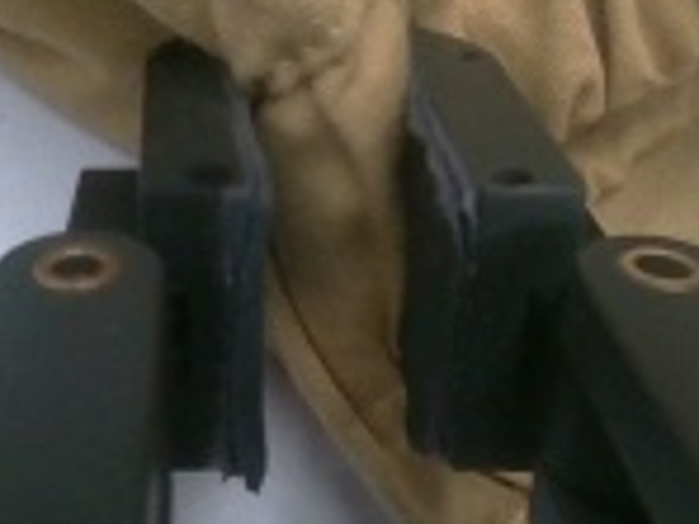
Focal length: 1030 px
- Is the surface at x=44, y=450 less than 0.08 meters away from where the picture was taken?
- Yes.
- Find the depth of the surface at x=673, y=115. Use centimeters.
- Around 9.7 centimeters.
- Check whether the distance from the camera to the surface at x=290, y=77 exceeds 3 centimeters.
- Yes.
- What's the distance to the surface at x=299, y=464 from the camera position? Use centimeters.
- Maybe 10.4 centimeters.
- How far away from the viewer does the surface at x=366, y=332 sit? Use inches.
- About 3.3 inches from the camera.
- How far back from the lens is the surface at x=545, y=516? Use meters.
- It's about 0.077 meters away.
